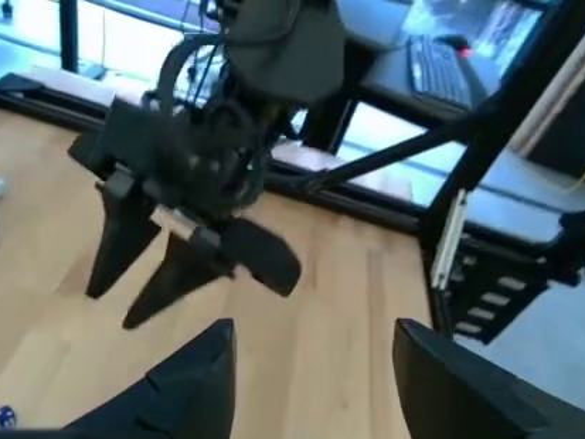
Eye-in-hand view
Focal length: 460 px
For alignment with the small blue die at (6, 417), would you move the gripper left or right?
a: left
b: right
a
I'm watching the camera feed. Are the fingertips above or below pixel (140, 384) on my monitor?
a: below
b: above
b
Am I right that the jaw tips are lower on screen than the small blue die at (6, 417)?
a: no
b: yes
a
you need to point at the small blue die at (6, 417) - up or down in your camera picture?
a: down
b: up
a
